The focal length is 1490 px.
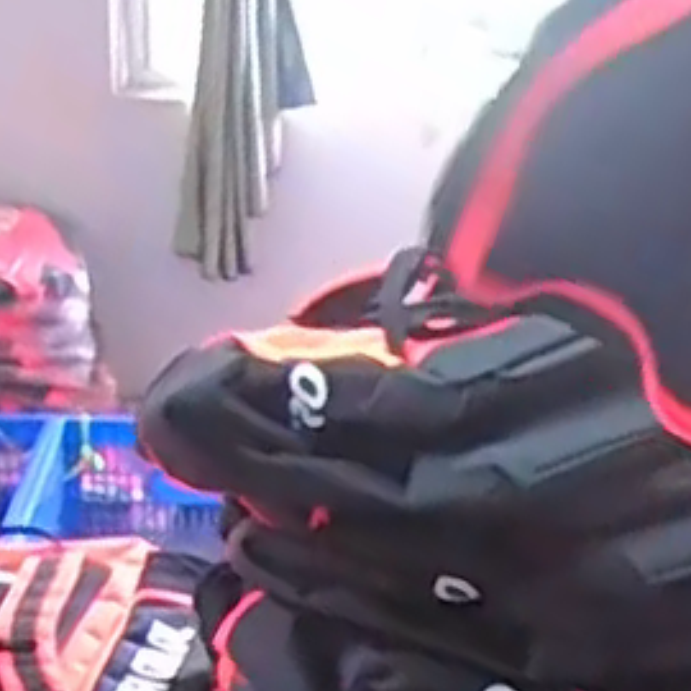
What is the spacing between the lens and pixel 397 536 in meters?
0.974

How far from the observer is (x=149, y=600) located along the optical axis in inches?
56.48

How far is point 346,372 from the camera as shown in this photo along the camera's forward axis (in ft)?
2.931

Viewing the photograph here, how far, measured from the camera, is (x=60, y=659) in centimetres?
129.0

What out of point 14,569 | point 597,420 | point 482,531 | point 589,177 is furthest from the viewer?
point 14,569

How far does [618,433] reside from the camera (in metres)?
0.847

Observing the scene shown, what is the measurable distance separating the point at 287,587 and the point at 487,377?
0.339 meters

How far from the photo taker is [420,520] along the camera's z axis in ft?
3.157

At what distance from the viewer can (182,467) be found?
0.999 m

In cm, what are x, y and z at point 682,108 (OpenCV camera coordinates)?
(15.3, -10.8, 71.1)

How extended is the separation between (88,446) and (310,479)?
1.927 meters

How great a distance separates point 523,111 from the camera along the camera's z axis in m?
0.402

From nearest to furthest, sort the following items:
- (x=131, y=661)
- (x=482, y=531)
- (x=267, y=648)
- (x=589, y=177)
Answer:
(x=589, y=177) < (x=482, y=531) < (x=267, y=648) < (x=131, y=661)

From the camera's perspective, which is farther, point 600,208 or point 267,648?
point 267,648

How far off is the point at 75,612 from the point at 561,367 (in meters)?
0.701

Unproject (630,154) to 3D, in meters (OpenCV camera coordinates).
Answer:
(0.132, -0.088, 0.719)

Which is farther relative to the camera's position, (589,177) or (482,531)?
(482,531)

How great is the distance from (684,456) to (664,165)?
22.5cm

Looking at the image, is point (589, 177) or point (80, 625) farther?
point (80, 625)

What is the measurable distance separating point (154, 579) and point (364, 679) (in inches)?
20.72

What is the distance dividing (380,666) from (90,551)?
592 mm

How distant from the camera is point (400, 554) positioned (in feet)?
3.217

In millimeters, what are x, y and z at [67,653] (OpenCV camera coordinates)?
(-248, 277, 1304)
